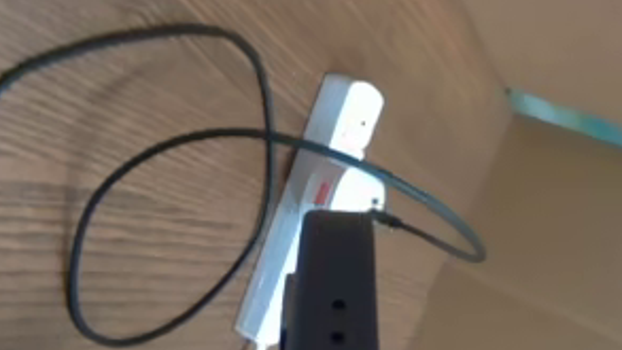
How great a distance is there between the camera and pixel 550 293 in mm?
836

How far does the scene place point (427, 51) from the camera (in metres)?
0.627

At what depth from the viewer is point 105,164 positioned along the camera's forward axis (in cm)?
35.3

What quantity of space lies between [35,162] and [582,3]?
1.419 ft

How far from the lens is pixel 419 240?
2.604 feet

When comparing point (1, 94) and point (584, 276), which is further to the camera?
point (584, 276)

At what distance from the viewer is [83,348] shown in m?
0.383

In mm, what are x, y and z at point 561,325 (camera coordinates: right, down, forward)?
(301, 182, 821)

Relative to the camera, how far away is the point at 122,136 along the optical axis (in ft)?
1.170

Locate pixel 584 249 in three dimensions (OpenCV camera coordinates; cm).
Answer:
(32.9, 9.1, 83.2)

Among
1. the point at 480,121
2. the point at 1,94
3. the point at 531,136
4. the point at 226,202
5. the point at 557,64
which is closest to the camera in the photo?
the point at 1,94

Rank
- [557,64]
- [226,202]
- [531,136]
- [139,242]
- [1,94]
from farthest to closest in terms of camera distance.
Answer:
[531,136] > [557,64] > [226,202] > [139,242] > [1,94]

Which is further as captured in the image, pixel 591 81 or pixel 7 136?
pixel 591 81

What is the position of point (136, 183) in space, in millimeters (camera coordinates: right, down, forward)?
(-95, 5, 377)

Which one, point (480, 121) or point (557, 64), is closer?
point (557, 64)

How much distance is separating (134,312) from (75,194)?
3.98 inches

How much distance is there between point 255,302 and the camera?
506 mm

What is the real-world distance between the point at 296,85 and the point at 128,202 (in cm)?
15.2

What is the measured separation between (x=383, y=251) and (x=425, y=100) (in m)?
0.161

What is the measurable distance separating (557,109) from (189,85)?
1.895 feet

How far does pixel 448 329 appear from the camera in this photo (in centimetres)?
87.7

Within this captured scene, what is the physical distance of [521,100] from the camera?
34.14 inches
